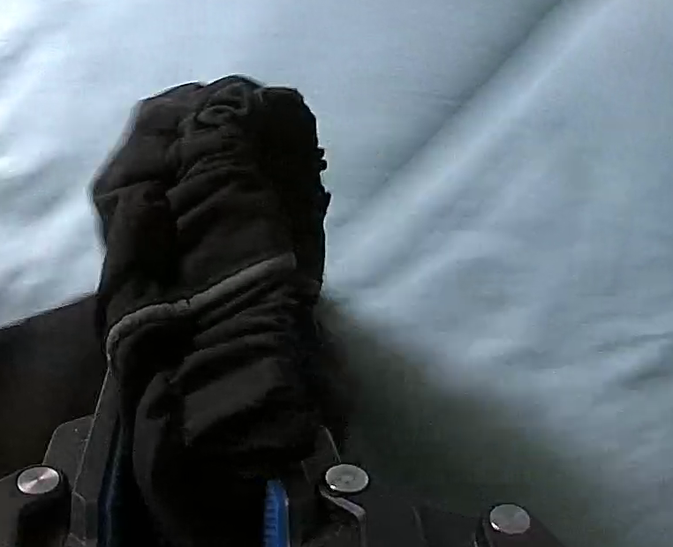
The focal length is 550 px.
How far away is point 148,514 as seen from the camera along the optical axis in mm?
85

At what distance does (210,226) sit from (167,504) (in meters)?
0.054

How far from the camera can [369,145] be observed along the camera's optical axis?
24.0 centimetres

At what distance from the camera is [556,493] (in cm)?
18.8

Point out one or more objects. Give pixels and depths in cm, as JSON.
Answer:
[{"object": "black garment", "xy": [211, 269], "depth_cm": 10.1}, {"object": "bed sheet", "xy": [547, 181], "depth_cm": 21.2}]

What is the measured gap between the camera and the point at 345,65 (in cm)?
24.7

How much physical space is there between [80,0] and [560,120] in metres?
0.338

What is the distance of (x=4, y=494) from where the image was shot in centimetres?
6.3

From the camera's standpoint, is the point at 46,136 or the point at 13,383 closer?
the point at 13,383

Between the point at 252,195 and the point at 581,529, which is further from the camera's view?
the point at 581,529

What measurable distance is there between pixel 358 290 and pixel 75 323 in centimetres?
15.7

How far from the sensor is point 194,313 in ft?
0.317

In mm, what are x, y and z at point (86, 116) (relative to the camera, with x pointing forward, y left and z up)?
(308, 158, 101)

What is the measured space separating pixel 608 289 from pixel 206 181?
6.43 inches

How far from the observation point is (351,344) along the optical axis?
0.219 meters

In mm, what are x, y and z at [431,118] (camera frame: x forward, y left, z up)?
(233, -45, 67)

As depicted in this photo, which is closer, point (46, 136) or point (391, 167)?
point (391, 167)

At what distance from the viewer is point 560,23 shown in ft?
0.718
